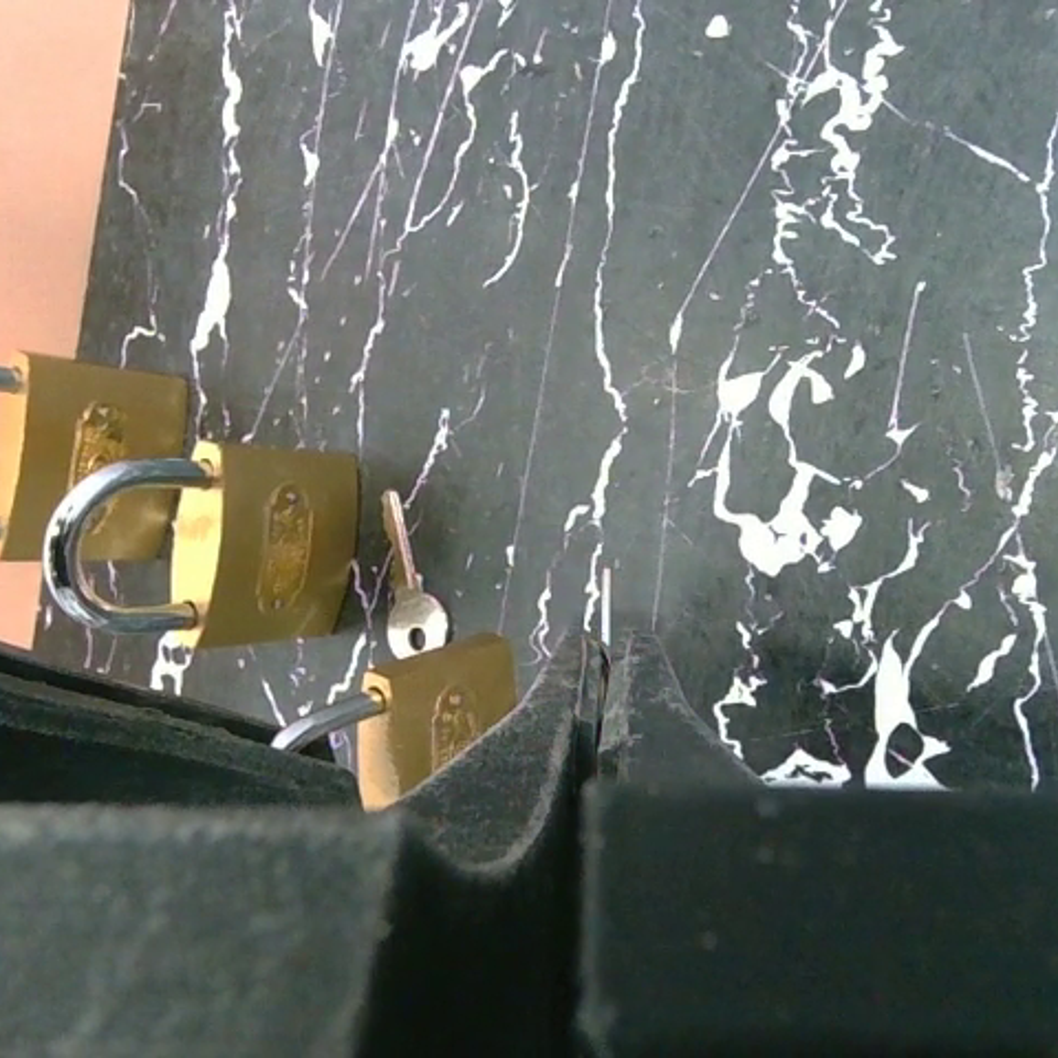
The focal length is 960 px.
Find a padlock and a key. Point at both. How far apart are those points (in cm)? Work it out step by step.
Padlock: at (265, 519), depth ~ 22.2 cm
Key: at (415, 618), depth ~ 23.2 cm
Difference in the image plane ~ 4.0 cm
Depth difference = 23.2 - 22.2 = 1.0 cm
Distance = sqrt(difference in the image plane**2 + depth difference**2) = sqrt(4.0**2 + 1.0**2) = 4.1 cm
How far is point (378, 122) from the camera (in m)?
0.242
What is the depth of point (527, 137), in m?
0.216
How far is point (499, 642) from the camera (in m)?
0.201
